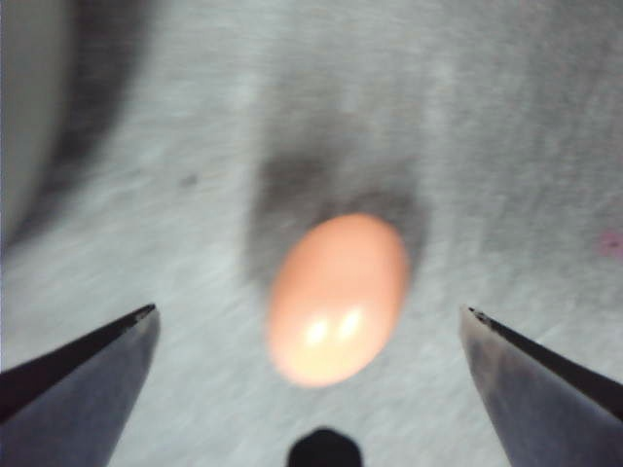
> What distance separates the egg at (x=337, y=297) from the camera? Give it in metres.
0.136 m
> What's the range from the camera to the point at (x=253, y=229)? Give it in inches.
6.9 in
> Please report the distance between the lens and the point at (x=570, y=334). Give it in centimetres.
16.1 cm
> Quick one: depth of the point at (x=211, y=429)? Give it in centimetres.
18.3 cm
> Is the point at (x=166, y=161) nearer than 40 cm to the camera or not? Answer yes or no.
yes
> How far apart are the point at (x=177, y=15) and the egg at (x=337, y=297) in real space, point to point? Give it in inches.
5.1 in
